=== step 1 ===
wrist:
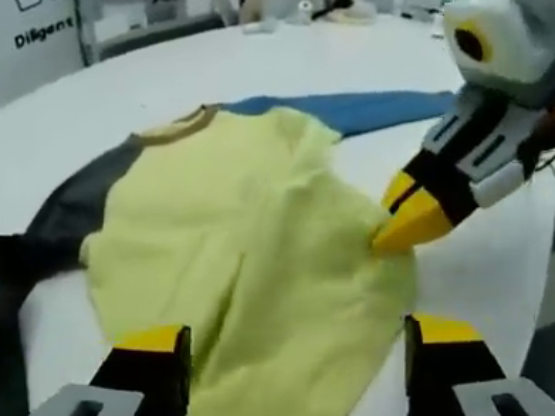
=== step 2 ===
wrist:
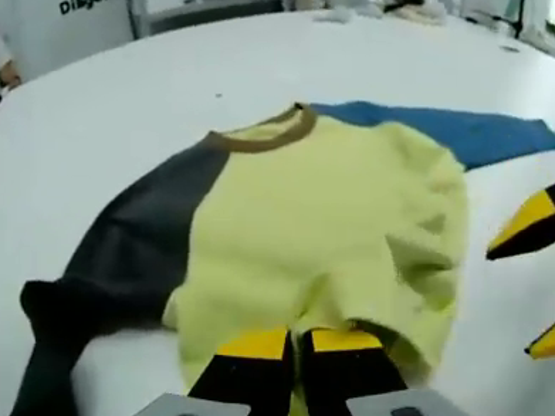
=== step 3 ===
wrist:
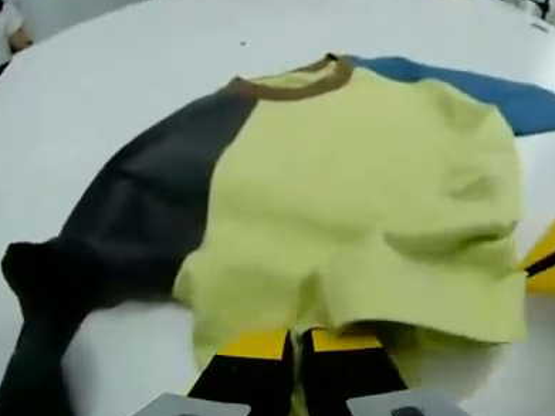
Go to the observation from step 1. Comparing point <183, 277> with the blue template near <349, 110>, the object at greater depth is the blue template near <349, 110>.
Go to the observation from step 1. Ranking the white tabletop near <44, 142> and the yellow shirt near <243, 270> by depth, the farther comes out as the white tabletop.
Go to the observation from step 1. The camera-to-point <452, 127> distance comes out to 172 millimetres.
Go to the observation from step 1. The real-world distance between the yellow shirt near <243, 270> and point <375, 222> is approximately 88 millimetres.
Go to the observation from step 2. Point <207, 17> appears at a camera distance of 2117 millimetres.
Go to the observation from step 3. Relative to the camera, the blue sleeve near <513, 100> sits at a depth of 276 millimetres.
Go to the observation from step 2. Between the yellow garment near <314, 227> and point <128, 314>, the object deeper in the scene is the yellow garment near <314, 227>.
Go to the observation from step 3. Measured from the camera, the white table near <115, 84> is 307 millimetres away.
